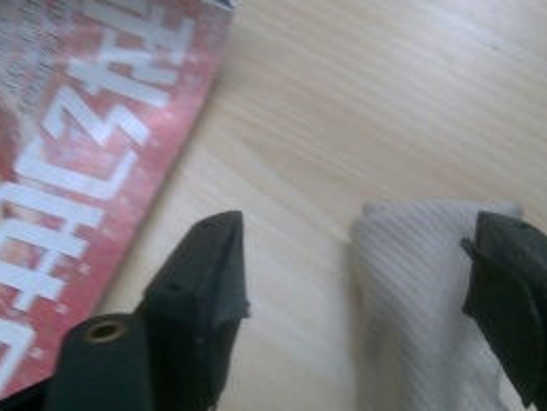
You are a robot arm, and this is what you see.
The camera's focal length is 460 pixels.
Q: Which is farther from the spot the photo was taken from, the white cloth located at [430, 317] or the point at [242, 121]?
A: Looks like the point at [242, 121].
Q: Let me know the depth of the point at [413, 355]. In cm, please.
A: The camera is 13.9cm from the point at [413, 355].
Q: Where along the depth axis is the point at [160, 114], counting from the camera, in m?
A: Approximately 0.192m.
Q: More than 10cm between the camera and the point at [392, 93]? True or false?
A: true
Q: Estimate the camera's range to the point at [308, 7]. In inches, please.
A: Estimated at 9.2in.
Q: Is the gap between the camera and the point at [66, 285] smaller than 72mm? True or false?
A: false
